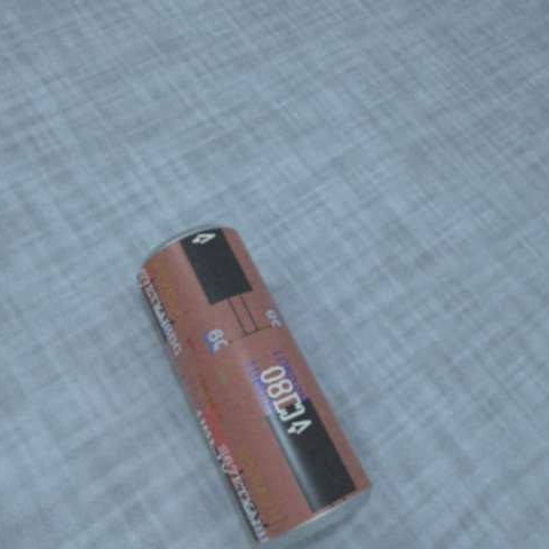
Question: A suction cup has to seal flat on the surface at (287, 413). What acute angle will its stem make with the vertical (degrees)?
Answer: 1

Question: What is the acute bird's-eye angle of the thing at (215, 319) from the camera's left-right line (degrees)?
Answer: 62

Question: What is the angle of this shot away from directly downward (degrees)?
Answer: 29

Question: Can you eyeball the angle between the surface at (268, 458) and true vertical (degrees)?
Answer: 60

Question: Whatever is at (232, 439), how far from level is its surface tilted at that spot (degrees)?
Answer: 54

